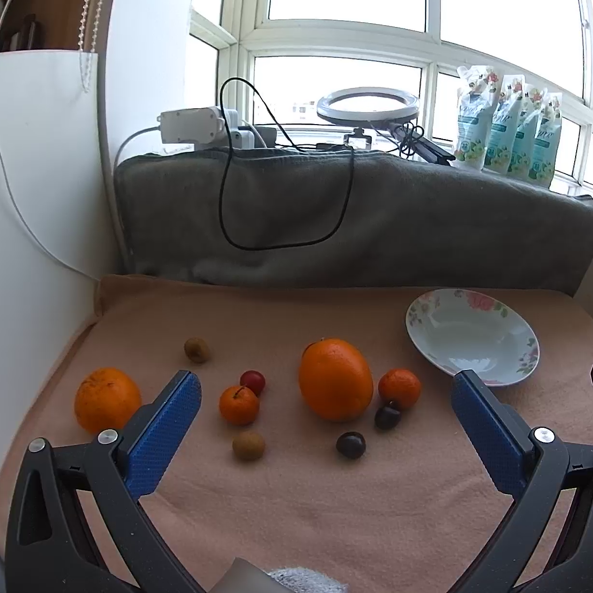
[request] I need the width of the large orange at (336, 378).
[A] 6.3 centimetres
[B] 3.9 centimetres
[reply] [A]
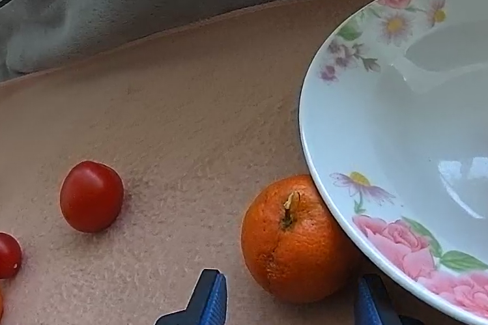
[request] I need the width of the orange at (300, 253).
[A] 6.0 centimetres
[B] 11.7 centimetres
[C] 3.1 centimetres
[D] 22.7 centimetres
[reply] [C]
